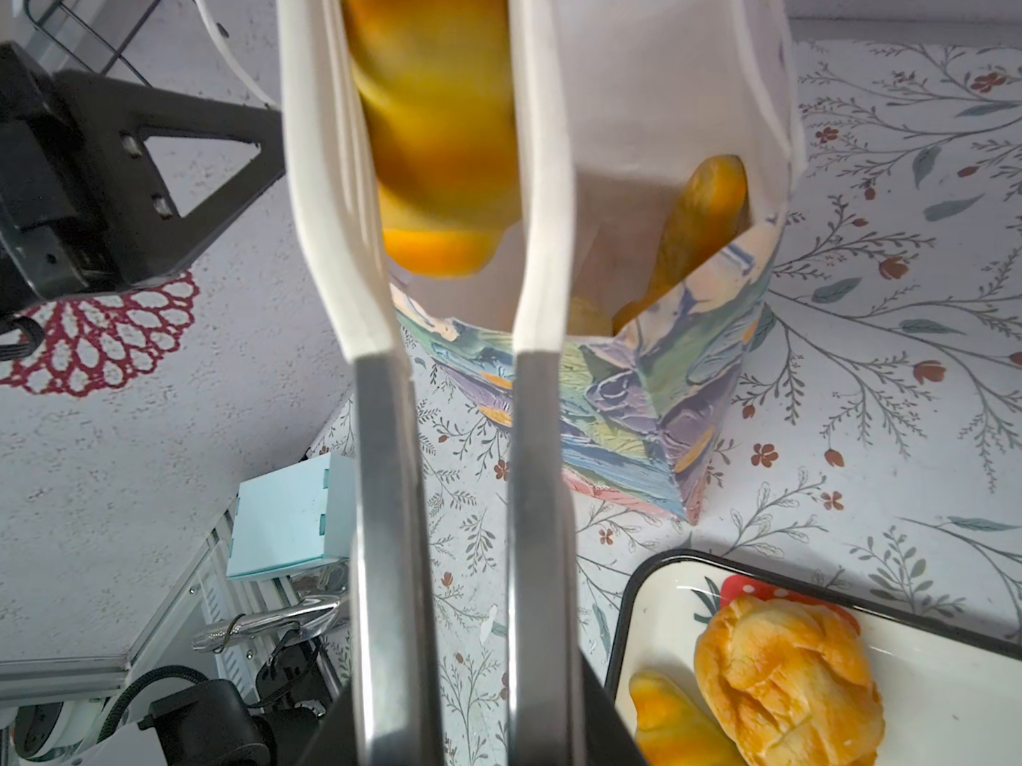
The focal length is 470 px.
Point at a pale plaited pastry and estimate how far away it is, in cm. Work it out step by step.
Location: (780, 660)
Edges: (718, 722), (868, 664)
Size in pixels = √((868 - 718)² + (722 - 664)²) = 161 px
True size ≈ 8.0 cm
Depth = focal length × true size / size in pixels = 470 × 8.0 / 161 = 23.4 cm
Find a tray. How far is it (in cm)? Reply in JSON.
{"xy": [1018, 732], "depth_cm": 22.9}
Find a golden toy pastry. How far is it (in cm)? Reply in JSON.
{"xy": [696, 762], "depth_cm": 25.9}
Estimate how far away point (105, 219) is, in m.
0.169
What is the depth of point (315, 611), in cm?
47.7
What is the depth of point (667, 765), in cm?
26.4
